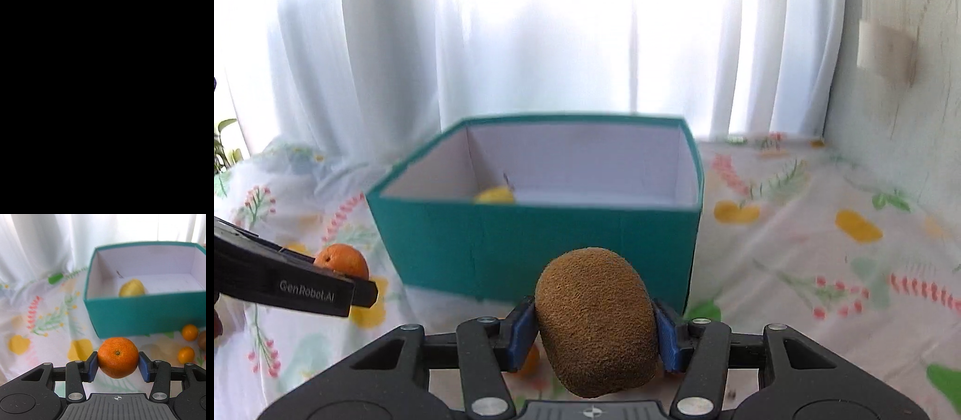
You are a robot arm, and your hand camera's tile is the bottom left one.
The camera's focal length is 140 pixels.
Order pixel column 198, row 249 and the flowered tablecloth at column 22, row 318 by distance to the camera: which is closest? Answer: The closer one is pixel column 198, row 249.
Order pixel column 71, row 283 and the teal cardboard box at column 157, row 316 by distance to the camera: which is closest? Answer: The closer one is the teal cardboard box at column 157, row 316.
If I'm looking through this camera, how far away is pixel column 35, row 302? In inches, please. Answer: Pixel column 35, row 302 sits about 16.1 inches away.
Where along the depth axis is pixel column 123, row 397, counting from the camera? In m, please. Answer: 0.059 meters or so.
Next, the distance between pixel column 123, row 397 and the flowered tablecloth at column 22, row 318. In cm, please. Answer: That's roughly 40.5 centimeters.
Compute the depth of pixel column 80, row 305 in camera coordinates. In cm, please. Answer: Around 36.5 centimeters.
